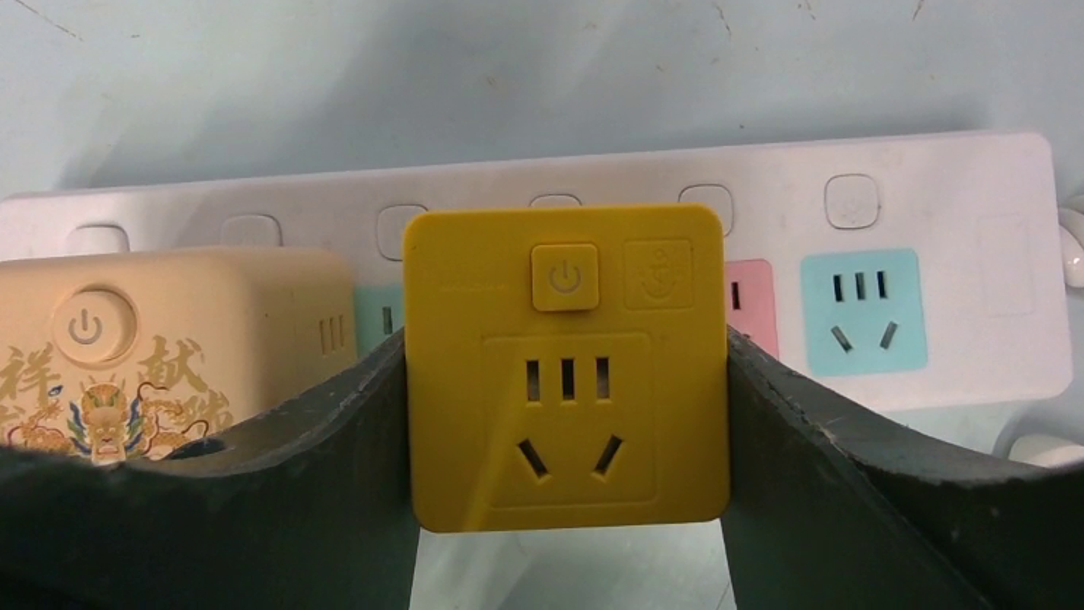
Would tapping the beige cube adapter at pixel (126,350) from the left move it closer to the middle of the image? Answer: yes
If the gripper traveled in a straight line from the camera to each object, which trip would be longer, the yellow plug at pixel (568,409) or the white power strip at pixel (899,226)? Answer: the white power strip
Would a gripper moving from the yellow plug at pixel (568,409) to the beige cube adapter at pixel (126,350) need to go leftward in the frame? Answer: yes
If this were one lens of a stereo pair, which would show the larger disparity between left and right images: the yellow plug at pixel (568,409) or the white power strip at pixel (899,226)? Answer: the yellow plug
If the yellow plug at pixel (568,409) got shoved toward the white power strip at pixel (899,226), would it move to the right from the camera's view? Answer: yes
